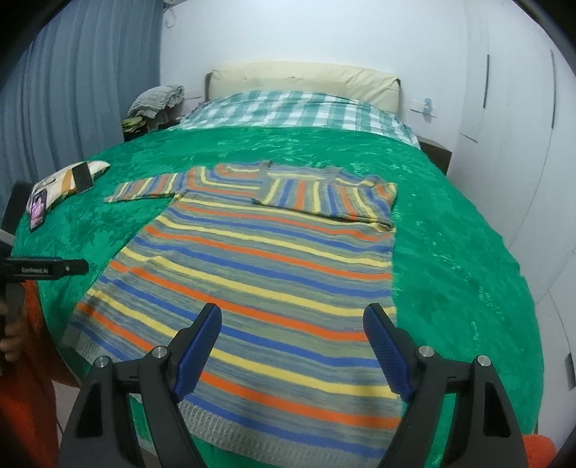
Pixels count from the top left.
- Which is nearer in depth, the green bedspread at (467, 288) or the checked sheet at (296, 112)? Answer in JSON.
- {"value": "green bedspread"}
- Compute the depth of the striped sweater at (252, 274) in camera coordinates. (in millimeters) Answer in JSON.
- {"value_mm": 248}
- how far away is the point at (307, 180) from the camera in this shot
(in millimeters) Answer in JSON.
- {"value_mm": 449}
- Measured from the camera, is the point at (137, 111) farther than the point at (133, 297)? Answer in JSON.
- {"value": true}
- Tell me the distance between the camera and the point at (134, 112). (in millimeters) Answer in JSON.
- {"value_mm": 1581}
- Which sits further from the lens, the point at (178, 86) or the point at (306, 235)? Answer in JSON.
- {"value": "point at (178, 86)"}
